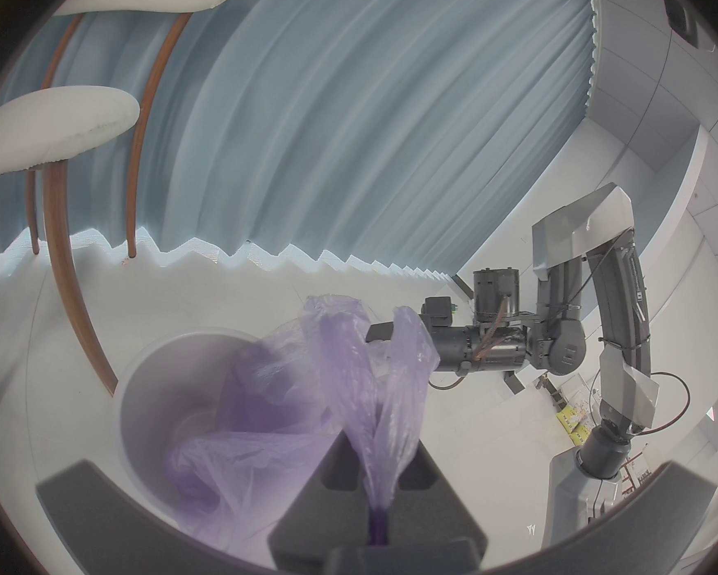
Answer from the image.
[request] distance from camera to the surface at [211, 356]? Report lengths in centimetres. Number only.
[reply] 26.0
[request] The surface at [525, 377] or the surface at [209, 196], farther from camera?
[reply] surface at [525, 377]
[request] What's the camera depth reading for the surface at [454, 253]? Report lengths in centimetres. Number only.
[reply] 197.9
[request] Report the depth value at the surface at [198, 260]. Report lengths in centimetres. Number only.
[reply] 59.6
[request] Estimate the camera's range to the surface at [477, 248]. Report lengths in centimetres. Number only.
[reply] 232.3
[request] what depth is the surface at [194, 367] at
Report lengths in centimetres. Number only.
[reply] 25.1
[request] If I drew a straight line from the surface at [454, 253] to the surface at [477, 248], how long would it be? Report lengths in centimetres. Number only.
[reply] 60.3
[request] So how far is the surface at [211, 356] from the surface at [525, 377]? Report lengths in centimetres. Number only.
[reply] 171.9
